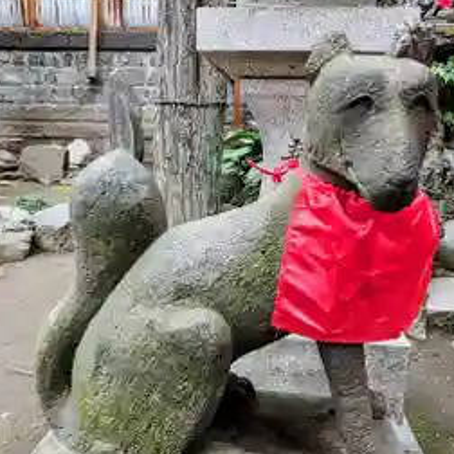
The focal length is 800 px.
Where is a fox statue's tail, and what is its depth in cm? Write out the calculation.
Location: (98, 260)
Endpoints: (44, 408), (134, 159)
Size in the image = √((134 - 44)² + (408 - 159)²) = 265 px
True size ≈ 34.0 cm
Depth = focal length × true size / size in the image = 800 × 34.0 / 265 = 102.6 cm
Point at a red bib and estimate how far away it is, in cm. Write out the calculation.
Location: (354, 265)
Endpoints: (272, 321), (435, 209)
Size in the image = √((435 - 272)² + (321 - 209)²) = 198 px
True size ≈ 22.6 cm
Depth = focal length × true size / size in the image = 800 × 22.6 / 198 = 91.3 cm
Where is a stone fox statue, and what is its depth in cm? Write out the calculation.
Location: (217, 280)
Endpoints: (69, 442), (422, 67)
Size in the image = √((422 - 69)² + (442 - 67)²) = 515 px
True size ≈ 63.1 cm
Depth = focal length × true size / size in the image = 800 × 63.1 / 515 = 98.0 cm
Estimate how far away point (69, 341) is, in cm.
107.6
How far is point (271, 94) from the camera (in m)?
1.510
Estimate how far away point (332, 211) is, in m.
0.906
